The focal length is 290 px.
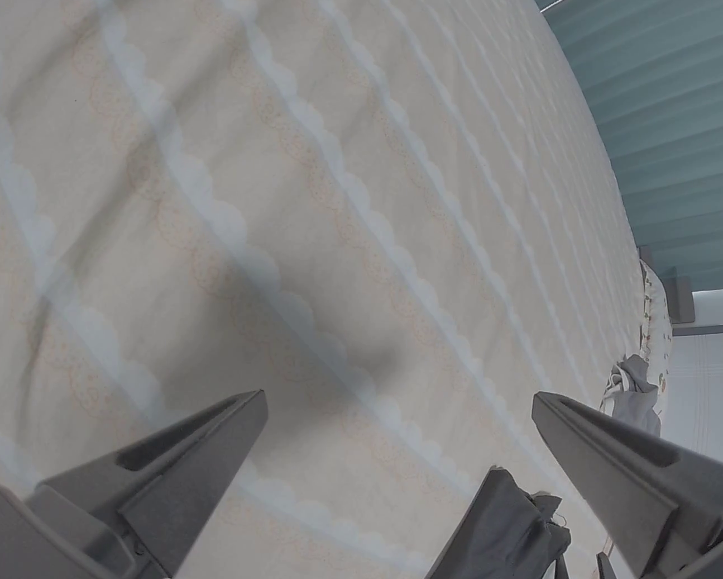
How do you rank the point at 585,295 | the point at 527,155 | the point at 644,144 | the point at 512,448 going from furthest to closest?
the point at 644,144 → the point at 585,295 → the point at 527,155 → the point at 512,448

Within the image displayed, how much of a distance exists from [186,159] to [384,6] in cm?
22.9

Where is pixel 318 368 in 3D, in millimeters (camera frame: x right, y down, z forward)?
(-23, 43, 156)

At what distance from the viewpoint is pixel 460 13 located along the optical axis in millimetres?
266

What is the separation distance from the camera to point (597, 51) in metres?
0.725

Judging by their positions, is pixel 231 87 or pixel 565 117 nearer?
pixel 231 87

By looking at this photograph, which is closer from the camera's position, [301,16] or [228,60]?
[228,60]

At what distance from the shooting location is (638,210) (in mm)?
1048

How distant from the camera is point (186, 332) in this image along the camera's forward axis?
0.400ft

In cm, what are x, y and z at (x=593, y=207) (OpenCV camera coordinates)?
(51.3, -17.3, 50.5)

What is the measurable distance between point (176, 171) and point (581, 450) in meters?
0.186

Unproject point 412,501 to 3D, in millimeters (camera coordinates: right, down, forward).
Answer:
(33, 156, 186)

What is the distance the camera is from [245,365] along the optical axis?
136 millimetres

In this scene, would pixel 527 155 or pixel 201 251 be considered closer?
pixel 201 251

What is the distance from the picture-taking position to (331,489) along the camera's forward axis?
0.154 metres

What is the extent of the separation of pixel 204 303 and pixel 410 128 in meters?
0.185

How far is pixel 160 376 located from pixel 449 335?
7.20 inches

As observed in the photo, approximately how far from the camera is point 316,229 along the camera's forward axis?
159 millimetres

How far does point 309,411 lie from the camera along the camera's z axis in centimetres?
15.1

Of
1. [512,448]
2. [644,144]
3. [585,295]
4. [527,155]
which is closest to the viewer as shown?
[512,448]

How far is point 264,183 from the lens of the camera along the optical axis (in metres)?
0.143

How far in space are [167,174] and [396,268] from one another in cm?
14.1

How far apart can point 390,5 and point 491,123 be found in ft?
0.541
